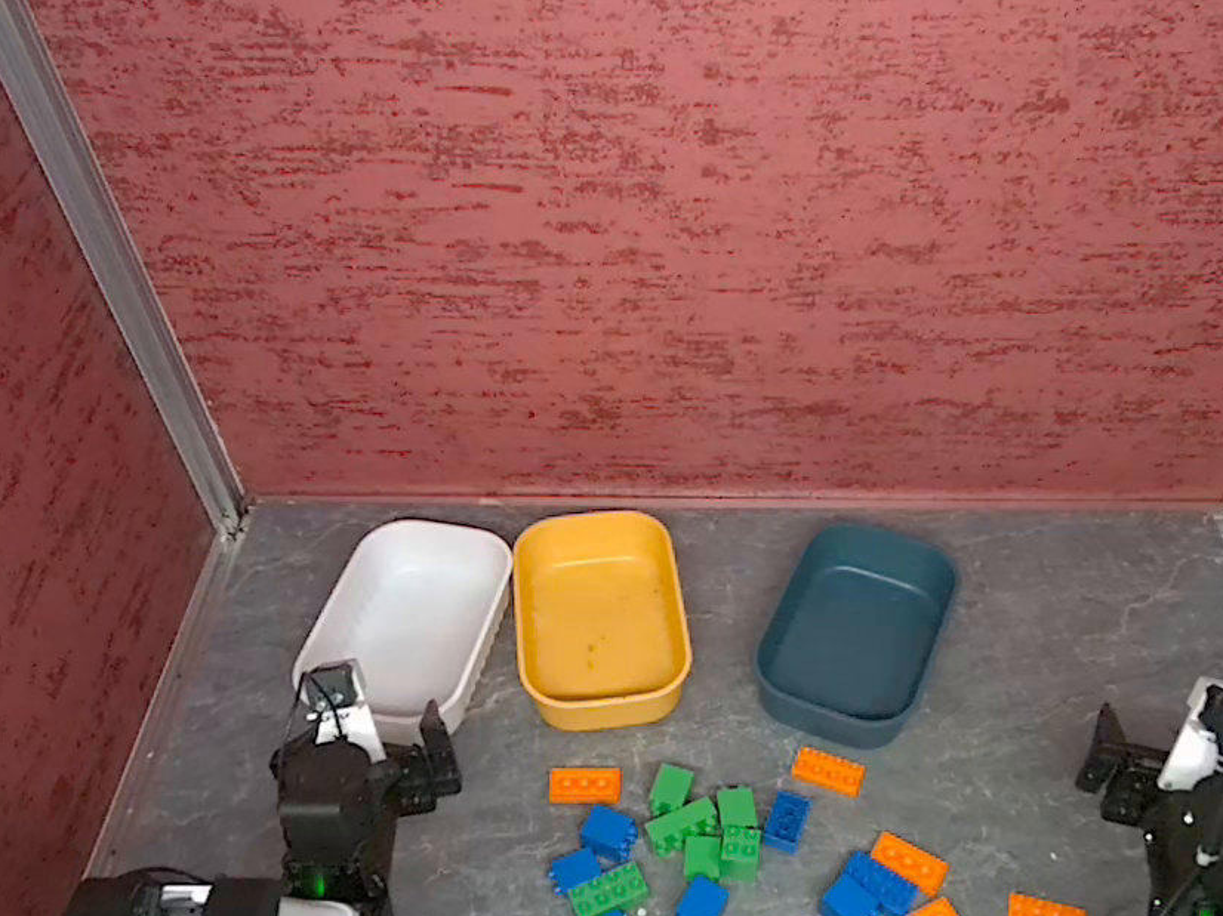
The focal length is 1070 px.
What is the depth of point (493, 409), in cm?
116.6
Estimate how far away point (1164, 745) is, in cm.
82.6
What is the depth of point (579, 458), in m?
1.227
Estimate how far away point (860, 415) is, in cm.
117.7
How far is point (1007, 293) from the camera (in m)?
1.054
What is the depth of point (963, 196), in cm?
97.1
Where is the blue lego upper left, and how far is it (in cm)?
(606, 830), 95.9 cm
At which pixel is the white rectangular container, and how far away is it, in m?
(415, 605), 1.149 m
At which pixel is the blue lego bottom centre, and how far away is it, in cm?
(699, 906), 93.1 cm
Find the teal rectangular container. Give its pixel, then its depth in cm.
(846, 642), 113.5 cm
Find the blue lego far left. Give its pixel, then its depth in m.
(573, 869), 0.940 m
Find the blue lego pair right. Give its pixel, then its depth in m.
(863, 894), 0.913 m
